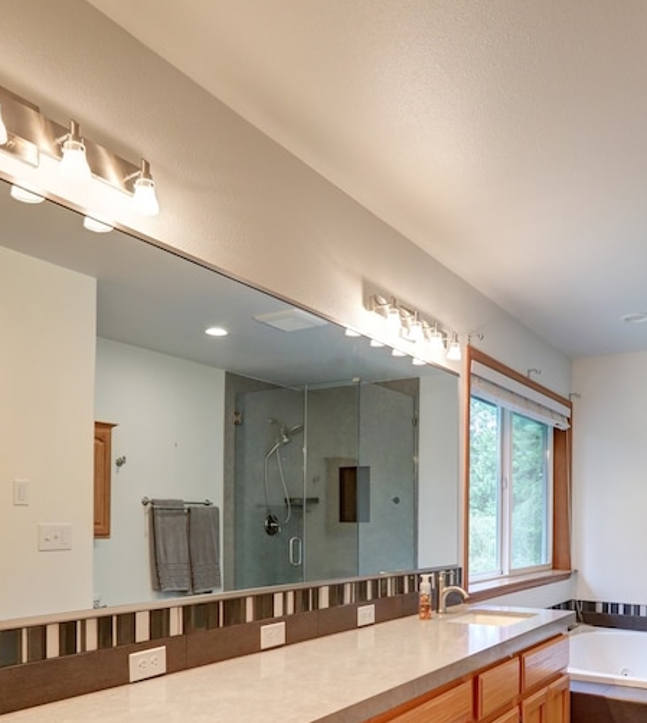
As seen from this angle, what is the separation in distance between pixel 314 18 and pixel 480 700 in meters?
2.11

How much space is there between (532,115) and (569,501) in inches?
153

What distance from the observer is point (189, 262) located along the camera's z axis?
7.63 ft

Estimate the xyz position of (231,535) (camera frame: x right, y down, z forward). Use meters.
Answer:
(-0.28, 0.52, 2.51)

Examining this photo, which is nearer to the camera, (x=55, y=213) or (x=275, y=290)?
(x=55, y=213)

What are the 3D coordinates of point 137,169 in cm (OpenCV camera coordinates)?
(-47, -49, 209)

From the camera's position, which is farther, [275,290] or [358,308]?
[358,308]

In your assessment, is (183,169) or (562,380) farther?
(562,380)

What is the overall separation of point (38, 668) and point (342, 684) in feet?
2.42

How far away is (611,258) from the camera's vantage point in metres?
3.79

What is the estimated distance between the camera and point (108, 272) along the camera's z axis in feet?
6.88

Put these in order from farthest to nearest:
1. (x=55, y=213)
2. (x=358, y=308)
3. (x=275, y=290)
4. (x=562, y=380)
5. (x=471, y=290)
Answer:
(x=562, y=380) > (x=471, y=290) > (x=358, y=308) > (x=275, y=290) > (x=55, y=213)

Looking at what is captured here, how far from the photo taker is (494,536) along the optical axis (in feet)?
16.3

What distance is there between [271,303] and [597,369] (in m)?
3.81

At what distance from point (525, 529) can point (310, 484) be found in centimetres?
295

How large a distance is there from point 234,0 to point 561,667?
2.95m

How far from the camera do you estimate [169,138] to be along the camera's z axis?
224 centimetres

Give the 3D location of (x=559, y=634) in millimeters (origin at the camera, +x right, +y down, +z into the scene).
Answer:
(1002, 1156, 3487)

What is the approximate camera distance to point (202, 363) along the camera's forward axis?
248 cm

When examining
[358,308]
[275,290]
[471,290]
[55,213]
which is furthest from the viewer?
[471,290]

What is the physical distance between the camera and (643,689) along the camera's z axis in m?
3.70

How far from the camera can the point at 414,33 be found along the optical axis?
81.8 inches

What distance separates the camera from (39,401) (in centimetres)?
191
